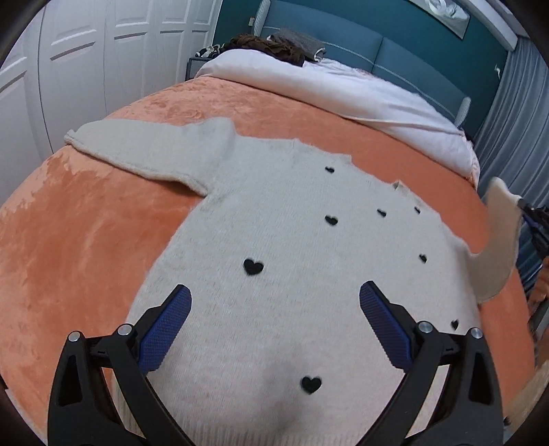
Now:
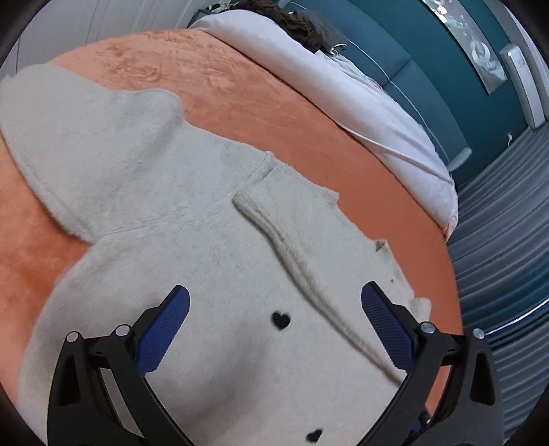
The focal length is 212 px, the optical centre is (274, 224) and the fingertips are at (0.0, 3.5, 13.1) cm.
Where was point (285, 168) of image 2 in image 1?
[309, 147]
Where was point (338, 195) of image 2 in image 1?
[351, 156]
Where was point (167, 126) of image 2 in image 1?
[231, 136]
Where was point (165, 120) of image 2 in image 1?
[228, 132]
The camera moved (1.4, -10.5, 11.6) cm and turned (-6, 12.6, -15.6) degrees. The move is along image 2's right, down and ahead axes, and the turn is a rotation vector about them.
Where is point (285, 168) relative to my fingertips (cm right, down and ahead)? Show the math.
Match in image 1: (309, 147)
Lens distortion: small
With the camera's turn undone = (309, 147) rotated by (6, -12.6, 15.6) degrees = (286, 129)
Shift in y = 129 - 168 = -39 px
Pixels from centre = 129 - 224 = -95 px
Depth = (focal length · move down - pixels from centre · move ahead) / shift = (212 · (-10.5) - (-95) · 11.6) / (-39) = (-2226 - (-1102)) / (-39) = -1124 / (-39) = 28.8 cm
Right of the camera ≈ 1.6 cm
Down from the camera ≈ -7.8 cm
Offset = (right, down, depth) - fingertips = (1.6, -7.8, 28.8) - (0.0, 3.5, 13.1) = (1.6, -11.3, 15.7) cm
Between the fingers? no
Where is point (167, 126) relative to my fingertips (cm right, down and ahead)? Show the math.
Match in image 1: (231, 136)
Lens distortion: too large to triangulate
Depth by eye ≈ 19.5 cm
Right of the camera ≈ -11.8 cm
Down from the camera ≈ -10.8 cm
Offset = (right, down, depth) - fingertips = (-11.8, -10.8, 19.5) - (0.0, 3.5, 13.1) = (-11.8, -14.3, 6.4) cm
Between the fingers? no
